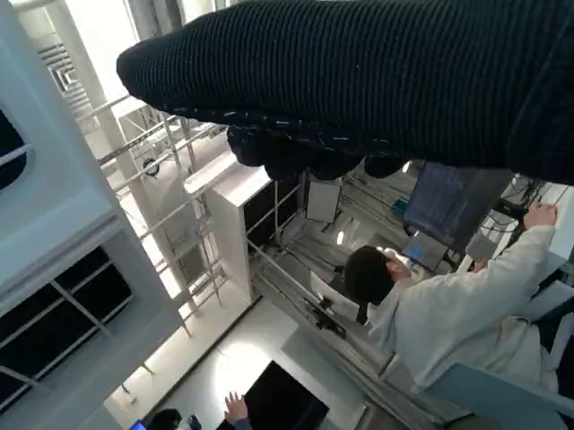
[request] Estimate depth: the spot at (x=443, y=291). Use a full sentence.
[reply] Along the camera's viewing axis, the spot at (x=443, y=291) is 1025 mm out.
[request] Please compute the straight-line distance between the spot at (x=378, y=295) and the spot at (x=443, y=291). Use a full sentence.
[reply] As the crow flies, the spot at (x=378, y=295) to the spot at (x=443, y=291) is 220 mm.
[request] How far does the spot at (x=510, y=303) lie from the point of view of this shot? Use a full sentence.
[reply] Relative to the camera, the spot at (x=510, y=303) sits at a depth of 935 mm.
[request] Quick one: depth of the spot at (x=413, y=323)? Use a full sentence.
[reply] From the viewpoint of this photo, the spot at (x=413, y=323) is 1073 mm away.
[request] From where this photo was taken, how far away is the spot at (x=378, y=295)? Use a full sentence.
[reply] The depth of the spot at (x=378, y=295) is 1183 mm.
